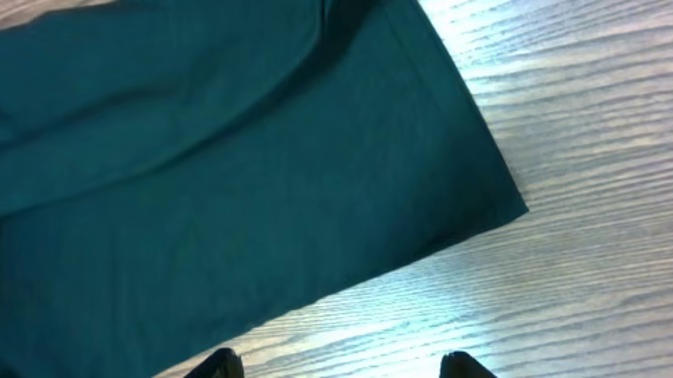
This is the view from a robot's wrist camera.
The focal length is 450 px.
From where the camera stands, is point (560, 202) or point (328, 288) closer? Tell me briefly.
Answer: Point (560, 202) is closer.
